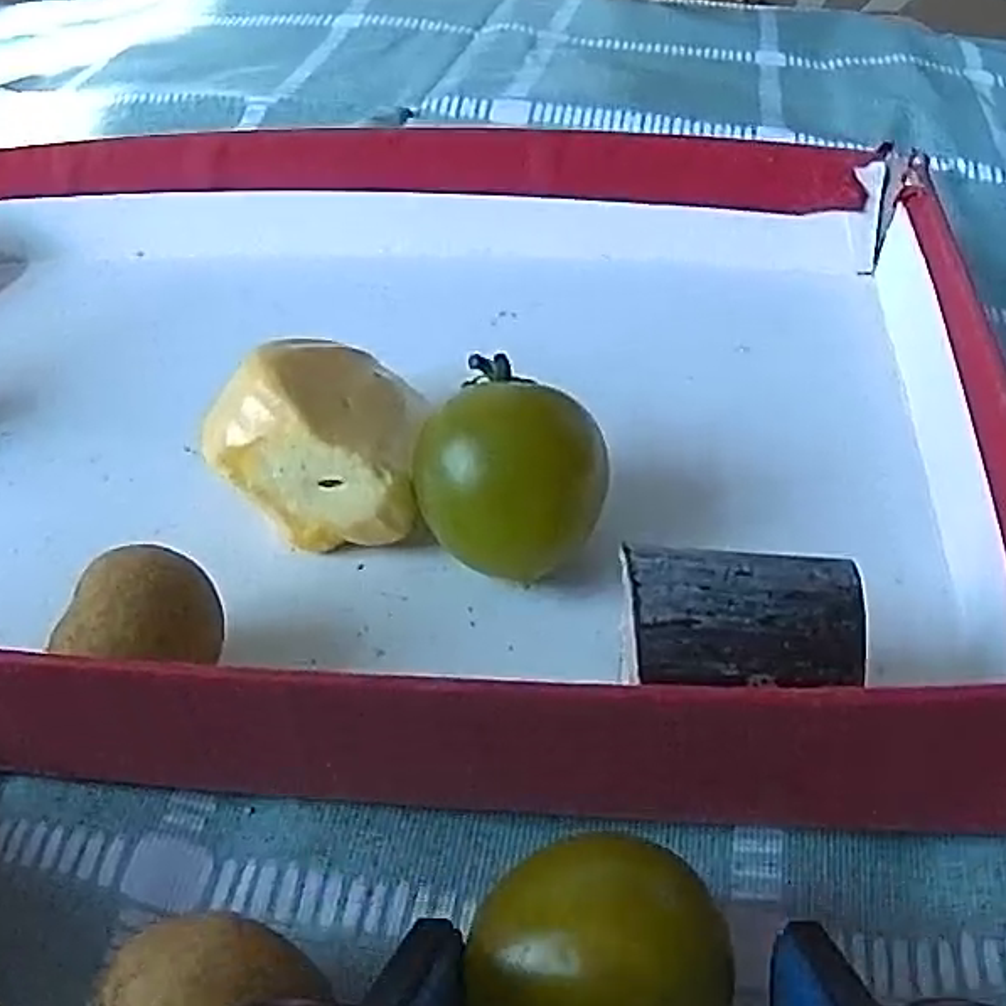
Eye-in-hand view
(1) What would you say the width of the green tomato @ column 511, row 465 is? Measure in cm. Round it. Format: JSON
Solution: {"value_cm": 4}
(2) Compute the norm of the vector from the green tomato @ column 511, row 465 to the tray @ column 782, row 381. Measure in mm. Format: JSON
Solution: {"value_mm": 94}
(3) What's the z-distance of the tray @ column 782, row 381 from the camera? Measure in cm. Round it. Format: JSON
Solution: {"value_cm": 28}
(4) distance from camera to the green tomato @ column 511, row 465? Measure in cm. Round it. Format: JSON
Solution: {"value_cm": 21}
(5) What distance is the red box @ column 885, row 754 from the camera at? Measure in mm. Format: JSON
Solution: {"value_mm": 179}
